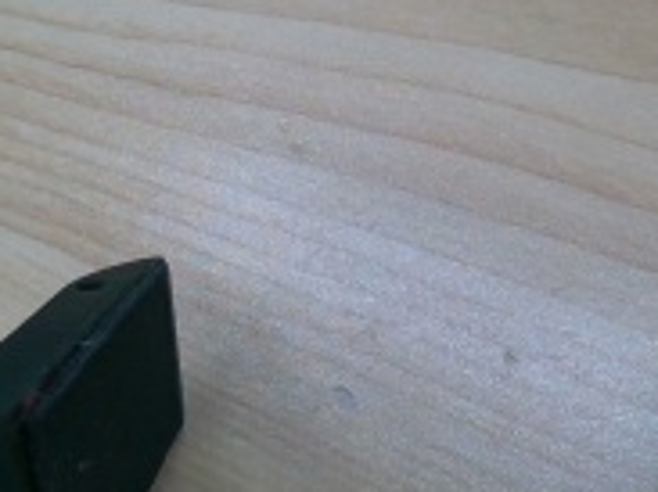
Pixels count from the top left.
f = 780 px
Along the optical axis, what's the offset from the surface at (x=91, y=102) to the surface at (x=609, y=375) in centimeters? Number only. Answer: -3.1
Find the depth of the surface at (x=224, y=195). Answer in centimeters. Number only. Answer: 12.0
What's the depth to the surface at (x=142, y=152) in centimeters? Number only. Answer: 12.6
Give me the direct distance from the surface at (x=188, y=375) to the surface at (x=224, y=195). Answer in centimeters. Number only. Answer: 2.9
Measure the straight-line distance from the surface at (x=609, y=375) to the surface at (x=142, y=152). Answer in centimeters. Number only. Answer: 7.7
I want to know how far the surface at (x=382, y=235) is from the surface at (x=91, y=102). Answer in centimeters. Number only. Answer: 5.4
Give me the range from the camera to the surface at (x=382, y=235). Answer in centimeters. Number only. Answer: 11.4
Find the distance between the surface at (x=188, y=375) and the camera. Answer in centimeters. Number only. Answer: 10.7
